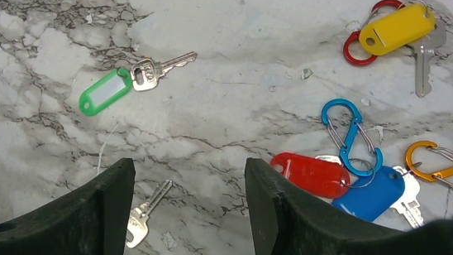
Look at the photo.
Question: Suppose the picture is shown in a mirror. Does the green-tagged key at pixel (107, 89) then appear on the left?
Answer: No

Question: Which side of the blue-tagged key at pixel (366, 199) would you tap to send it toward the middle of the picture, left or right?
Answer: Right

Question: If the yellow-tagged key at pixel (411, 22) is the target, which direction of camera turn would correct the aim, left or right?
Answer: Right

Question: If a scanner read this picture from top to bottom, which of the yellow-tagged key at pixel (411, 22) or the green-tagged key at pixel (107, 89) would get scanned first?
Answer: The yellow-tagged key

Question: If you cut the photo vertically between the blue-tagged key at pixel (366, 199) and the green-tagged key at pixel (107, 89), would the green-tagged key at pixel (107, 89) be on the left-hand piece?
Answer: Yes

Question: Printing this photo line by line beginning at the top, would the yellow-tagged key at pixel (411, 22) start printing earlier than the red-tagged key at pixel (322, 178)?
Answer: Yes

